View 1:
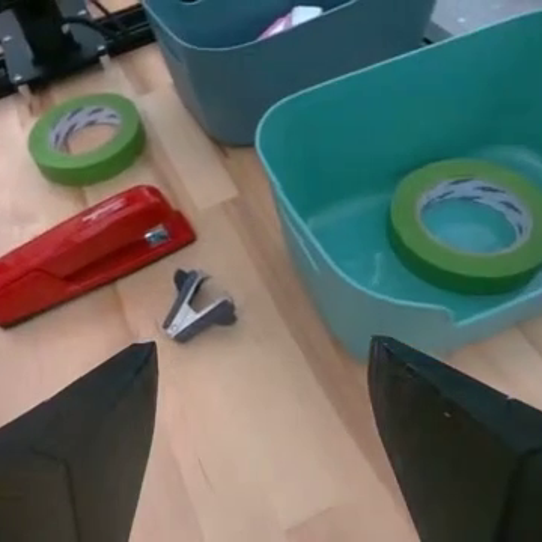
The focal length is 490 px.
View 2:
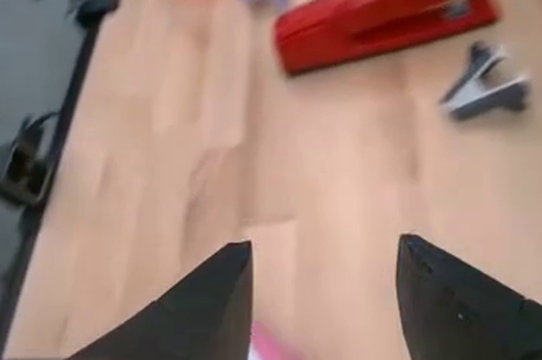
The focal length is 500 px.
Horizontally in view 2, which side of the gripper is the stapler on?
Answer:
right
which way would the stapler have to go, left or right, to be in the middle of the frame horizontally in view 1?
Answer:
right
